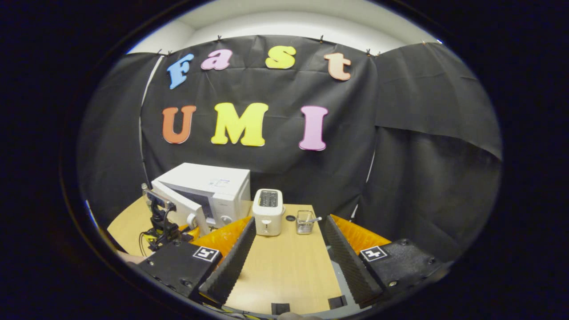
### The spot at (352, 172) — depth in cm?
93.1

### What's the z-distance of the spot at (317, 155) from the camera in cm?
88.6

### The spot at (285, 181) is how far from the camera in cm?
92.1

